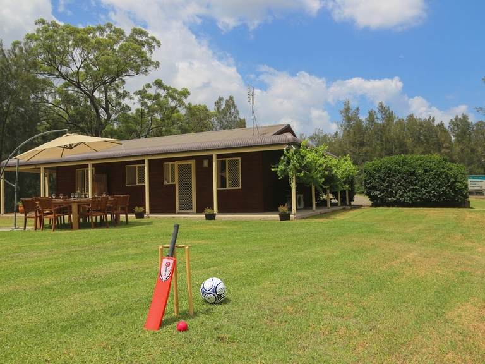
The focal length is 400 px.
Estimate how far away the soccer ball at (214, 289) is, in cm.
375.0
